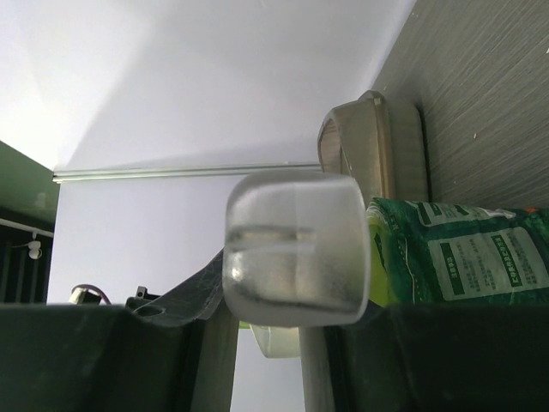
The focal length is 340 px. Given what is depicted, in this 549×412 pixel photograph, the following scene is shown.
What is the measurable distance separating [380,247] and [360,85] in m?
0.555

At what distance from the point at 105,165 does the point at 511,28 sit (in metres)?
1.158

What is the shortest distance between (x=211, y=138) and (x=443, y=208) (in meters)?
0.785

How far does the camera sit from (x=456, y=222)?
10.31 inches

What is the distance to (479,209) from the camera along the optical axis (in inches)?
10.74

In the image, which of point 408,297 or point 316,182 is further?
point 408,297

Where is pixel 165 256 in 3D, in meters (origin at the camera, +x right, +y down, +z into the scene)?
(-0.363, 0.167, 1.109)

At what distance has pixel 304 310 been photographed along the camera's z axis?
0.206 ft

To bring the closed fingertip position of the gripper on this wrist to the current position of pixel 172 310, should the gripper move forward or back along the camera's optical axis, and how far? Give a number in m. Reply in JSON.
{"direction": "back", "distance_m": 0.077}

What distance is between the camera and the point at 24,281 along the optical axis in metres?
2.688

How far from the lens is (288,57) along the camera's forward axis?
0.636m

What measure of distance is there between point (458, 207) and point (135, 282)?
1048 mm

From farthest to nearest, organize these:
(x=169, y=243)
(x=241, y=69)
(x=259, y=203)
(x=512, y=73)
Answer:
(x=169, y=243), (x=241, y=69), (x=512, y=73), (x=259, y=203)

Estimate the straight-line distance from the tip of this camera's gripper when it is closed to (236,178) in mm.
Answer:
1023

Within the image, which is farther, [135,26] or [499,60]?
[135,26]

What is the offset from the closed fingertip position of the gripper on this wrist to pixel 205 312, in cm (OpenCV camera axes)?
(-1.2, 0.4, -7.9)

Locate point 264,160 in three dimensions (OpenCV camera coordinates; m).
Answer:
(-0.038, -0.154, 1.137)

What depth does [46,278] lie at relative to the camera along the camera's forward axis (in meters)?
2.836

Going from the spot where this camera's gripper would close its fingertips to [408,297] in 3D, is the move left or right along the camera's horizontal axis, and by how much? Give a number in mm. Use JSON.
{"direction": "right", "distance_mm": 105}

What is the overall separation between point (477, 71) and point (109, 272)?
1.132 metres

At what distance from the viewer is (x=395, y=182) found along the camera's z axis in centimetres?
42.0

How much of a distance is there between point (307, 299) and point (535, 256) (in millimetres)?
248

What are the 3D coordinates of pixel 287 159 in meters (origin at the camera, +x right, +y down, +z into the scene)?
(0.040, -0.156, 1.136)

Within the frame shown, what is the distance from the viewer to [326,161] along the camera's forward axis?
66.2 centimetres

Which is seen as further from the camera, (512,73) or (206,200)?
(206,200)

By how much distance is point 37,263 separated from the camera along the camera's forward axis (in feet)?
9.112

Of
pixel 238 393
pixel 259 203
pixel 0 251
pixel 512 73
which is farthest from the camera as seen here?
pixel 0 251
